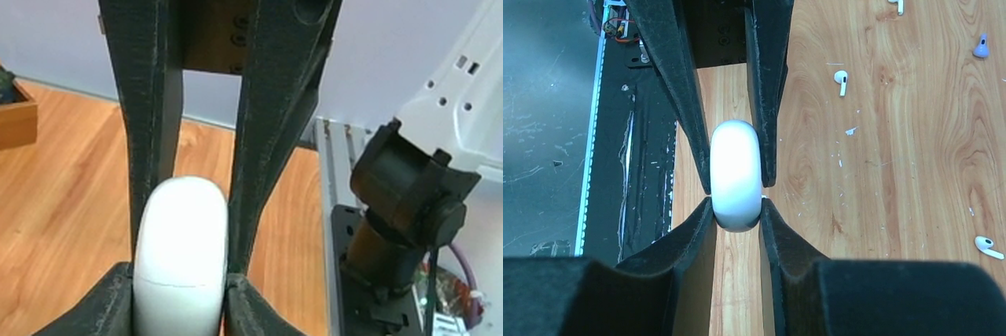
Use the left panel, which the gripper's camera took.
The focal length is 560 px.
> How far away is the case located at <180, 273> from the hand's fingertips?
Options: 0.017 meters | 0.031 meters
0.031 meters
